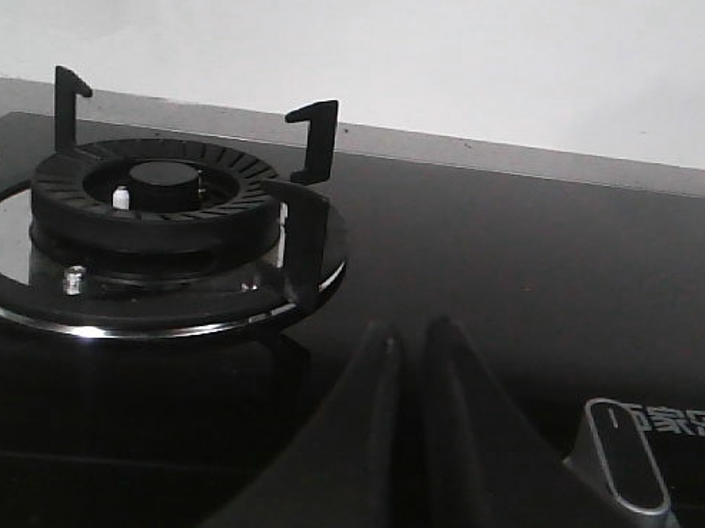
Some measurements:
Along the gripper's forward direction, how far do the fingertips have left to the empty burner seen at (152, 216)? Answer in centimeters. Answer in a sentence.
Ignoring sideways offset, the empty burner seen at (152, 216) is ahead of the fingertips along the gripper's axis by 17.9 centimeters.

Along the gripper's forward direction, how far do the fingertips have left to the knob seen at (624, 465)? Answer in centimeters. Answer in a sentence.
Ignoring sideways offset, the knob seen at (624, 465) is ahead of the fingertips along the gripper's axis by 4.8 centimeters.

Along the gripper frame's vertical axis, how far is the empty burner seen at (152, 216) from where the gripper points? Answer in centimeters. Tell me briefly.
Move the gripper 5.1 centimeters down.

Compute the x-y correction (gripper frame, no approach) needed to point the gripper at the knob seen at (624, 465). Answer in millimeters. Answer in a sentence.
It's 55 millimeters to the right and 64 millimeters down in the gripper's frame.

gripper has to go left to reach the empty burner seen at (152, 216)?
Yes

